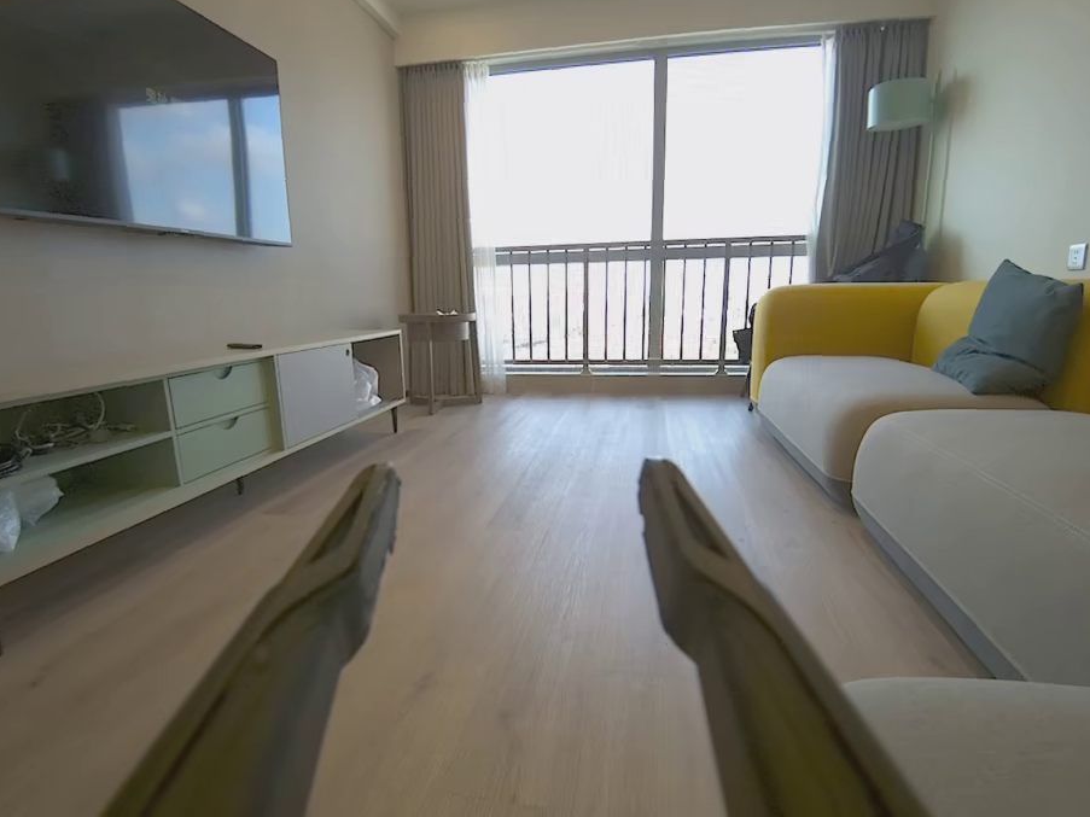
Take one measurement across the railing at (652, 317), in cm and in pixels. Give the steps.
Physical size ≈ 74.6 cm
Edges: (650, 242), (654, 366)
Size in pixels = √((654 - 650)² + (366 - 242)²) = 124 px
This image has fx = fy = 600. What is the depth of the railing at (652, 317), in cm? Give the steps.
Distance = focal length · physical size / size in pixels = 600 · 74.6 / 124 = 361.0 cm
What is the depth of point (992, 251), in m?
2.35
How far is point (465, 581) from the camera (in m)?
1.39
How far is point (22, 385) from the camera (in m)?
1.24
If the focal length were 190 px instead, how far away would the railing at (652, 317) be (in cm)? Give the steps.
Distance = focal length · physical size / size in pixels = 190 · 74.6 / 124 = 114.3 cm
